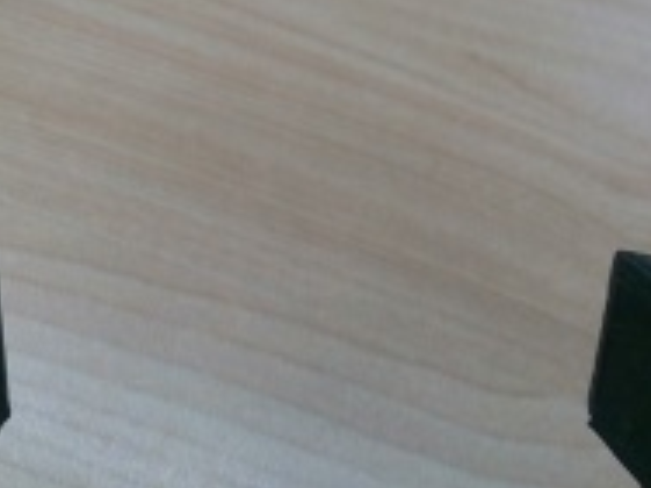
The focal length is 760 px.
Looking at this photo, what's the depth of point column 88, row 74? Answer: 196 millimetres.
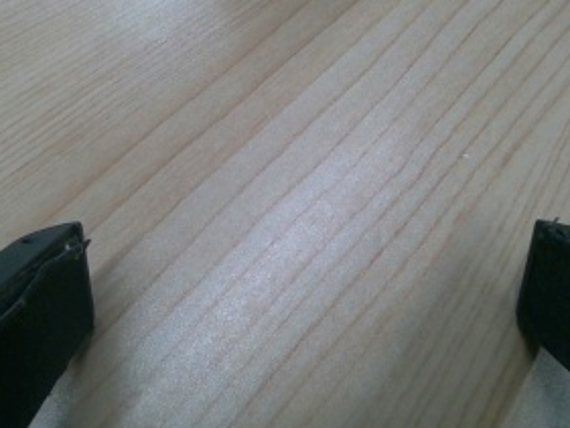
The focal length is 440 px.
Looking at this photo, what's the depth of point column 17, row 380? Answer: 61 millimetres.
